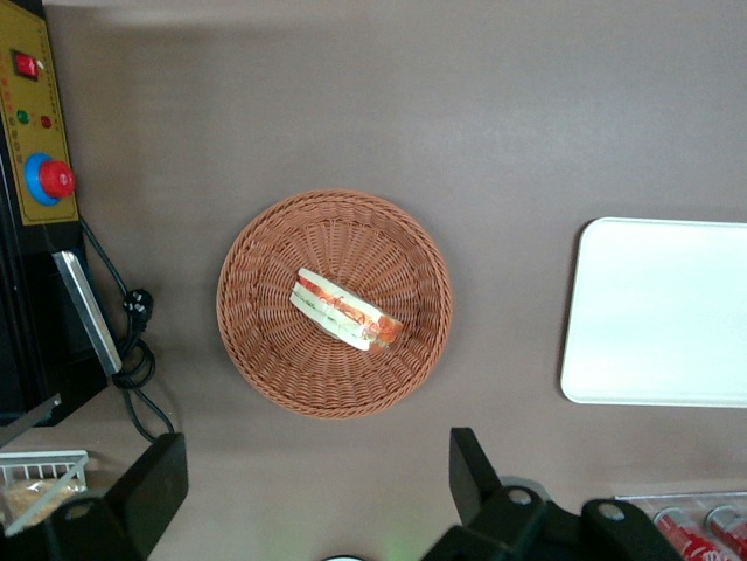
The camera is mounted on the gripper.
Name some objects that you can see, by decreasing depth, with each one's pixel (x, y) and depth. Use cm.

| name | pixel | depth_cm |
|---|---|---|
| white plastic basket | [61, 466] | 65.8 |
| red soda can | [682, 532] | 64.8 |
| packaged bread | [19, 496] | 64.2 |
| white tray | [658, 316] | 63.1 |
| round wicker basket | [361, 242] | 59.1 |
| wrapped sandwich | [343, 314] | 51.8 |
| black yellow control box | [46, 352] | 50.5 |

